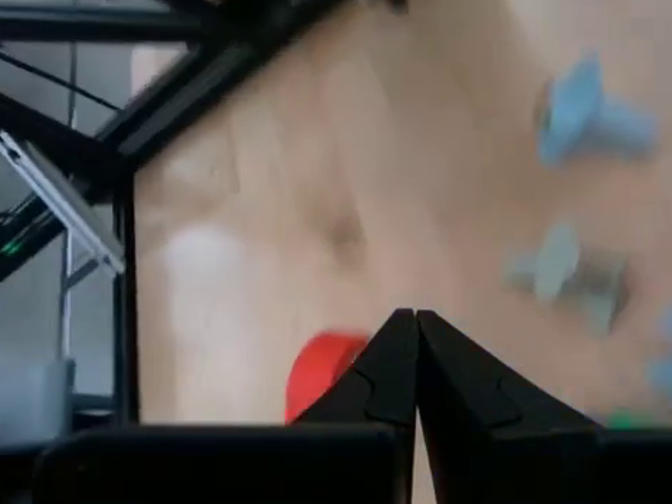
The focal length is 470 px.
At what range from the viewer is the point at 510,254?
0.237m

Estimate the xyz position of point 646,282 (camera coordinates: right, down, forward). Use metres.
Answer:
(0.139, 0.014, 0.196)

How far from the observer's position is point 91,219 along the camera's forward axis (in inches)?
17.34

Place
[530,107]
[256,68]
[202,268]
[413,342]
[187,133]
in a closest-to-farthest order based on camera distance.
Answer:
[413,342], [530,107], [202,268], [256,68], [187,133]

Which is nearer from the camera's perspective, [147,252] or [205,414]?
[205,414]

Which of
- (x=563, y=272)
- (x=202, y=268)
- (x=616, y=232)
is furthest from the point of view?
(x=202, y=268)

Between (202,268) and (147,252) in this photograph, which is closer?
(202,268)

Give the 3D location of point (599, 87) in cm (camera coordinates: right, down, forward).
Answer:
(11.6, -7.3, 19.6)

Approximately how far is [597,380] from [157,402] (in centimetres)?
31.1

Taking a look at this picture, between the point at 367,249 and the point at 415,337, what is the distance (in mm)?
207

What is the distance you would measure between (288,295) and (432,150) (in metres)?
0.135

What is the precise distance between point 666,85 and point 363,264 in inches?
7.36

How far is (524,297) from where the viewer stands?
8.93 inches

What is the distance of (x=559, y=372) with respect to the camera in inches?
8.18

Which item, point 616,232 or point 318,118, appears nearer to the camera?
point 616,232

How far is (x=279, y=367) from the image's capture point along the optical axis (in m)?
0.307

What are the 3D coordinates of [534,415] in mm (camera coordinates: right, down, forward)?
(26, 21, 58)

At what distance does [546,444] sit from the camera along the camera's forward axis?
0.044 meters

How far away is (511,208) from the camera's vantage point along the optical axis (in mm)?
244

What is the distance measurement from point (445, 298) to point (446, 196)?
6.1 centimetres

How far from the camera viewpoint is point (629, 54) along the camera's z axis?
22.9cm

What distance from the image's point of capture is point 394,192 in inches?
11.55

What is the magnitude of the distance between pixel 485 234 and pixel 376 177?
0.088 metres
